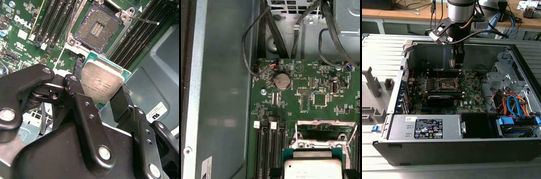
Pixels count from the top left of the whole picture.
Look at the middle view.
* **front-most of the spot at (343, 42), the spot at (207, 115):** the spot at (207, 115)
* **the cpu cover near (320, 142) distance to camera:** 0.244m
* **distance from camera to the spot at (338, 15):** 0.178m
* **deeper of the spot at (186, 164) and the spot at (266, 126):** the spot at (266, 126)
